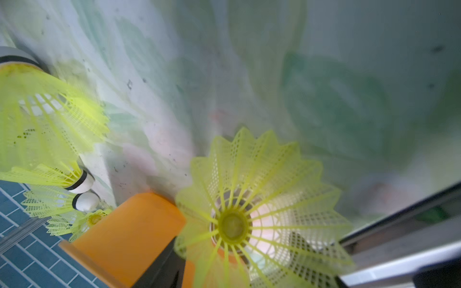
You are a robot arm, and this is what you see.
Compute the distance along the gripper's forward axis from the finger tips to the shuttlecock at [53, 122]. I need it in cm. 5.5 cm.
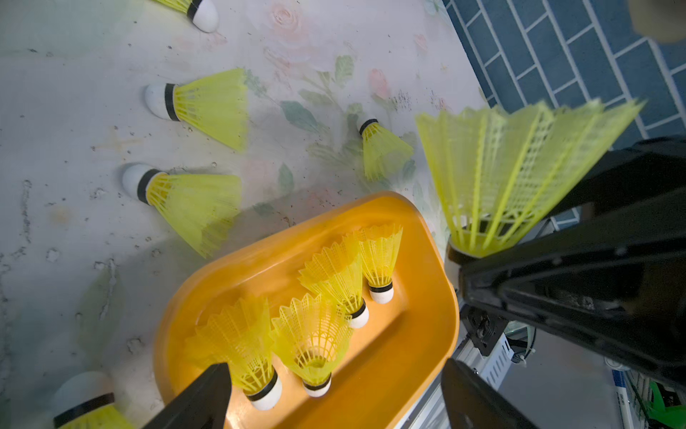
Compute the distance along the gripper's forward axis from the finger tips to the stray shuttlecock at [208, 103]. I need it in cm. 15.8 cm.
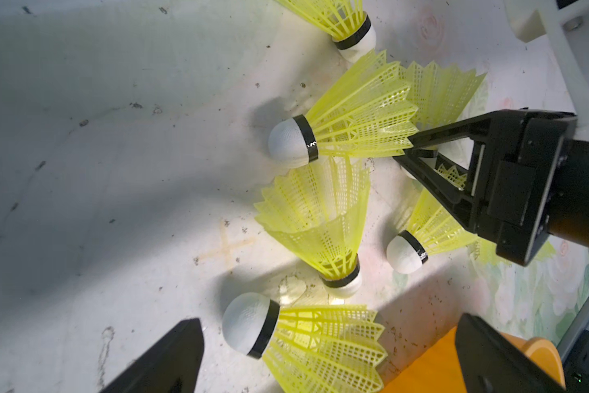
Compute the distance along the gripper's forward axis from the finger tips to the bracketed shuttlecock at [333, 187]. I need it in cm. 9.1 cm.
